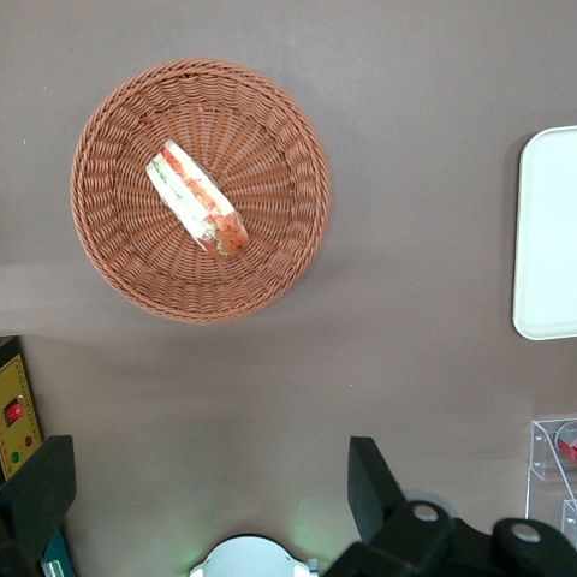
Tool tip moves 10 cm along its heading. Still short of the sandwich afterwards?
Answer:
yes
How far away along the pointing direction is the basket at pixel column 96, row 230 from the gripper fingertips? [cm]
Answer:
Something like 40.3 cm.
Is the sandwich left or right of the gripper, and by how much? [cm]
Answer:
My estimate is 3.8 cm to the left.
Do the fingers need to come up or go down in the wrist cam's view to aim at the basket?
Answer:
Head up to aim at the basket.
